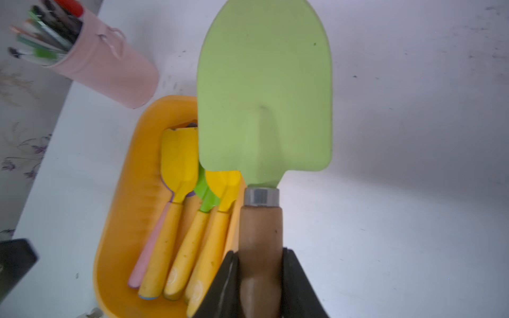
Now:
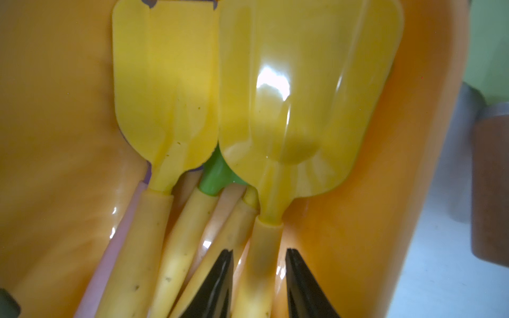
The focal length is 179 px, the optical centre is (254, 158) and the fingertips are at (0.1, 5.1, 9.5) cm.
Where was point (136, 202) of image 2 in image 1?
[168, 209]
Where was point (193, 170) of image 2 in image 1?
[193, 193]
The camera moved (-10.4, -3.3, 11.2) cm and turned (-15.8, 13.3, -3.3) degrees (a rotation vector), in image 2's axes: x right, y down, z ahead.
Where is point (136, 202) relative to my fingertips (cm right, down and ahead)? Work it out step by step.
Match in image 1: (168, 209)
Lens distortion: small
Corrected for the turn = (168, 209) rotated by (15.8, -13.3, 3.3) degrees = (112, 155)
Disparity in y = 155 − 202 = -47 px
Pixels from centre = 155 − 158 = -3 px
Depth = (focal length × move down − pixels from centre × move ahead) / disparity = (179 × (-3.3) − (-3) × 11.2) / (-47) = (-590.7 − (-33.6)) / (-47) = -557.1 / (-47) = 11.9 cm
Right of the camera = (x − centre x) × depth / focal length = (136 − 254) × 11.9 / 179 = -7.8 cm
Down from the camera = (y − centre y) × depth / focal length = (202 − 158) × 11.9 / 179 = 2.9 cm
From the fingertips = (right, down, depth) − fingertips = (-7.8, 2.9, 11.9) − (0.1, 5.1, 9.5) = (-7.9, -2.2, 2.4) cm
Between the fingers? no
